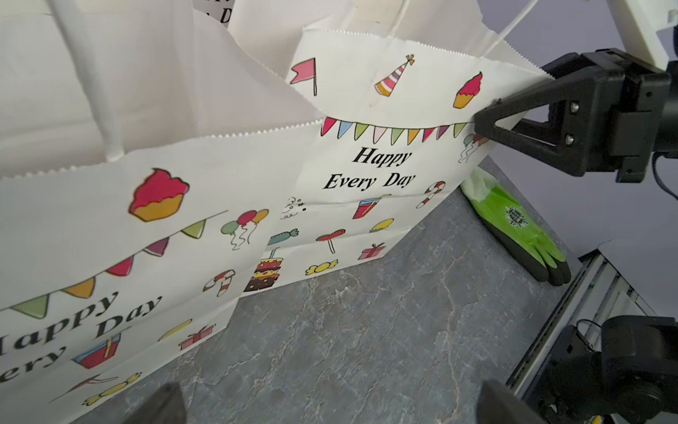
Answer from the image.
Query: Which is the closer of the two, the spot at [371, 416] or the spot at [198, 226]?
Result: spot at [198, 226]
Query: Hey, which is nearer the camera, the spot at [394, 135] or the spot at [637, 358]?
Result: spot at [394, 135]
Query: how far away is the spot at [90, 179] from the camera in this shot
Give it in centimeters. Digits only.
Result: 9
